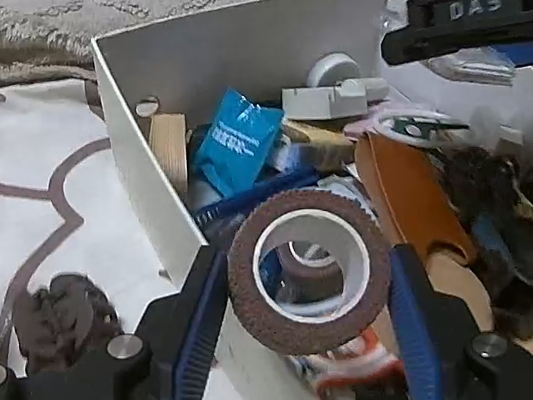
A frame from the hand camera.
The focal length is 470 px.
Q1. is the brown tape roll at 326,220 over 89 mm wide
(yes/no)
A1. No.

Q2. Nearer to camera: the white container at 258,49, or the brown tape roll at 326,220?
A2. brown tape roll

